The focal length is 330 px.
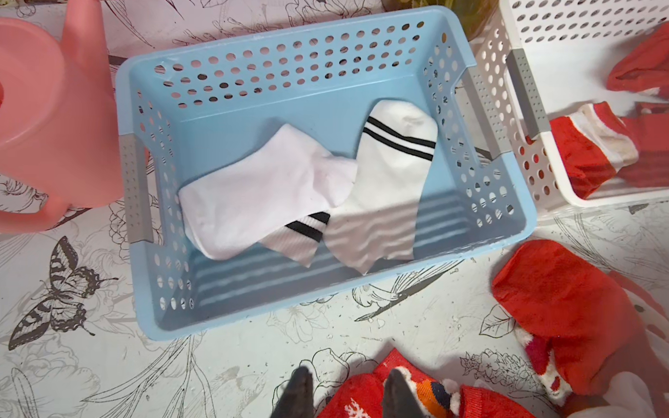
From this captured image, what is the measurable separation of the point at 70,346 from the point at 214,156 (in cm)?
19.5

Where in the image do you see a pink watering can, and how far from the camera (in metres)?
(0, 129), 0.212 metres

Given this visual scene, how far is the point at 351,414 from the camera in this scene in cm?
26.3

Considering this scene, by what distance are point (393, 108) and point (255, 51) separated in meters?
0.15

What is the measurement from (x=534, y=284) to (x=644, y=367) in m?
0.10

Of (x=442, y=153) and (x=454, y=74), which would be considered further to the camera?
(x=442, y=153)

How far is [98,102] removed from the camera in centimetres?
26.4

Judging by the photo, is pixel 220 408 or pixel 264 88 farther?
pixel 264 88

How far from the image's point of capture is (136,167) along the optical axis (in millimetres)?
246

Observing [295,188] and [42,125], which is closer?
[42,125]

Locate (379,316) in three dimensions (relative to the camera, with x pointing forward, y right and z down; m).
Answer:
(0.306, 0.043, 0.093)

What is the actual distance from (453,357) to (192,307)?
23.3 centimetres

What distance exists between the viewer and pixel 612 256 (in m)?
0.33

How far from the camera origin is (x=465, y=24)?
36.8 centimetres

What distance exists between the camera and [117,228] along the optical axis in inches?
12.53

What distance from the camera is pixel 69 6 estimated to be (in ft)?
0.86

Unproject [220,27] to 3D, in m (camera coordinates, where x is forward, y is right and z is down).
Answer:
(0.381, -0.131, -0.197)

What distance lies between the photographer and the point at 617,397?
0.26m
